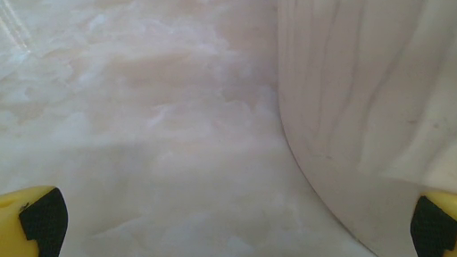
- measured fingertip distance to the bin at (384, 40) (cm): 5.7
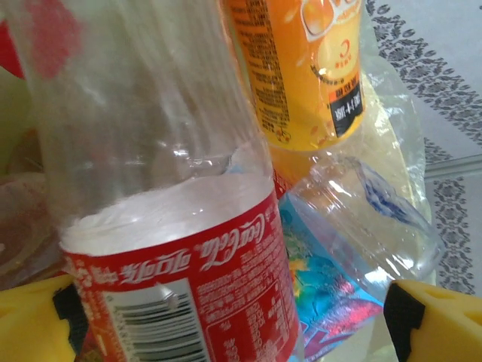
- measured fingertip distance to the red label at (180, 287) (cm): 3.2
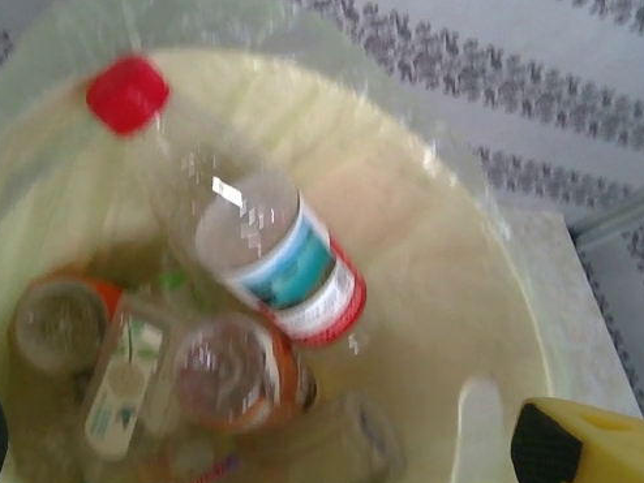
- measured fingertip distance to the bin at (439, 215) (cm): 22.3
